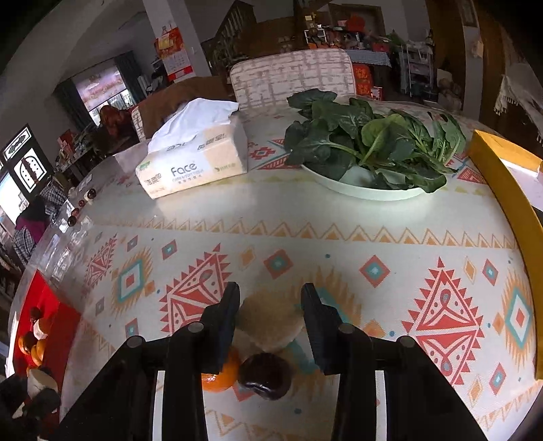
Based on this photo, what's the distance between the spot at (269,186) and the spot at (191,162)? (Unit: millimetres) Approximately 95 millimetres.
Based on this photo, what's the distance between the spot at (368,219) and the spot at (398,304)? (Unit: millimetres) Approximately 75 millimetres.
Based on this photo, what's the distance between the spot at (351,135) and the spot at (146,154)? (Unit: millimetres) Approximately 494 millimetres.
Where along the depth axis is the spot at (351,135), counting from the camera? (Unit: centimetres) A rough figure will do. Approximately 16 centimetres.
